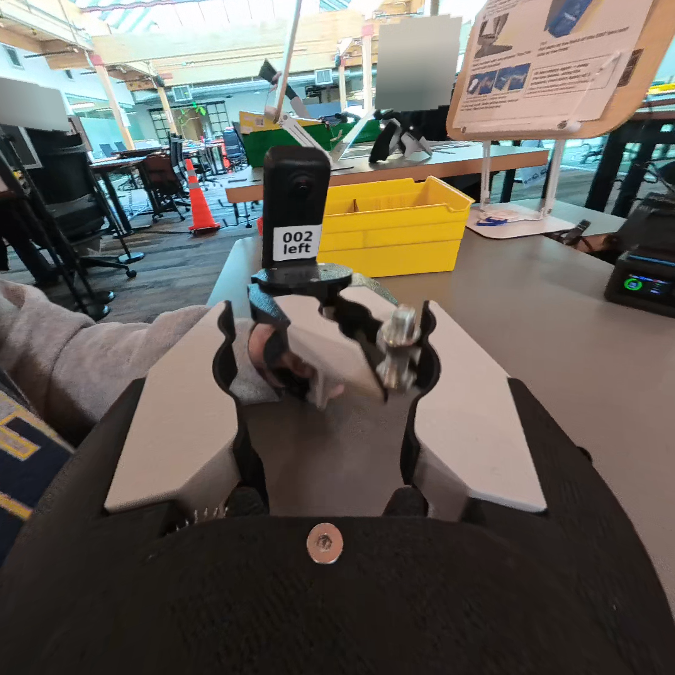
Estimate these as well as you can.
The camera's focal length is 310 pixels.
Q: How much further from the camera does the bench near [559, 358] appear to be than the bolt near [394, 350], in inches?
A: 6.7
Q: From where this photo was taken, how far away is the yellow bin near [390, 234], in inches?
A: 16.8
Q: How much distance separates the camera from the spot at pixel [562, 186], in inches?
A: 132.2
Q: What's the z-distance of the spot at pixel [294, 457] from the camera, in inches?
A: 9.2
Q: Who's closer to the camera, the spot at pixel [468, 272] or the spot at pixel [512, 152]?
A: spot at pixel [468, 272]
